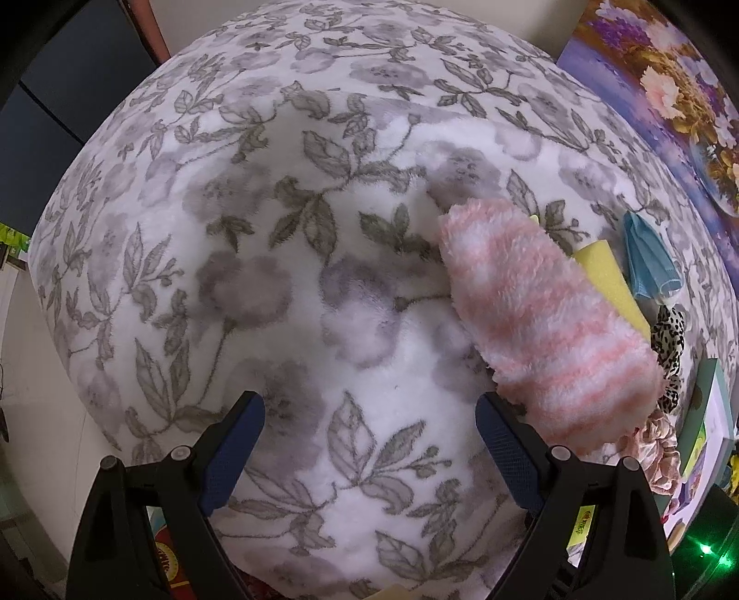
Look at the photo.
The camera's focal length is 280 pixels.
From this vantage point, how far off is the floral blanket at (277, 231)?
(A) 341 millimetres (B) 165 millimetres (C) 706 millimetres (D) 1459 millimetres

(B) 165 millimetres

Guess how far the fluffy pink striped sock at (541, 319) is from the lens.
(A) 182 millimetres (B) 104 millimetres

(B) 104 millimetres

How far would I have to move to get from the fluffy pink striped sock at (541, 319) to the point at (166, 230) in a straight line?
(A) 344 millimetres (B) 242 millimetres (C) 171 millimetres (D) 120 millimetres

(B) 242 millimetres

Estimate how far from the lens the point at (256, 235) is.
(A) 165 millimetres (B) 293 millimetres

(A) 165 millimetres

Estimate the camera's range to the point at (323, 231).
(A) 165 millimetres (B) 305 millimetres

(A) 165 millimetres

depth from camera for the point at (494, 293)
(A) 58 millimetres (B) 250 millimetres (C) 120 millimetres

(C) 120 millimetres

How far does the camera sit from the point at (299, 378)?
(A) 34 millimetres (B) 153 millimetres (C) 16 millimetres (D) 72 millimetres

(B) 153 millimetres

